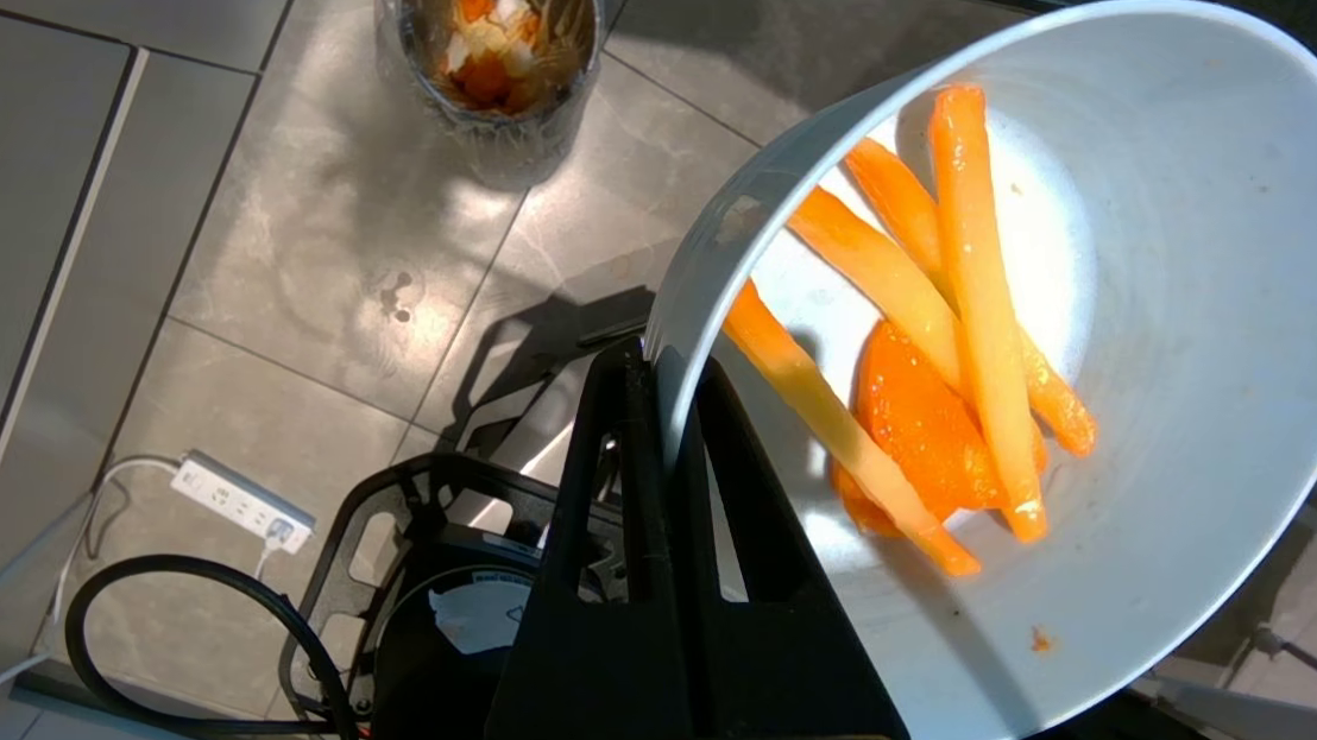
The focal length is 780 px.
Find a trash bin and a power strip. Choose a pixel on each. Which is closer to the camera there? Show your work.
Trash bin: pixel (499, 49), depth ≈ 90.2 cm
Power strip: pixel (244, 506), depth ≈ 115.9 cm
Depths: 90.2 < 115.9
Closer: trash bin
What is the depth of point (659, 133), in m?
1.085
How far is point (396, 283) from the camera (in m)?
1.108
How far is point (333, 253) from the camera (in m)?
1.082
